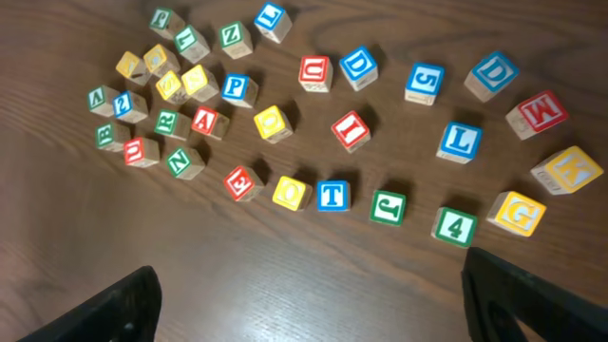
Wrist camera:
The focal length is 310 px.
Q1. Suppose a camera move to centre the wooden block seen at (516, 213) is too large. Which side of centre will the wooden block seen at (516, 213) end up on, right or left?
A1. Left.

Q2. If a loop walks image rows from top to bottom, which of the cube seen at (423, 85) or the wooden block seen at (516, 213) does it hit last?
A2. The wooden block.

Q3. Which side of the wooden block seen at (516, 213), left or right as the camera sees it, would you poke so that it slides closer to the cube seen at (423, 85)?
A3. Right.

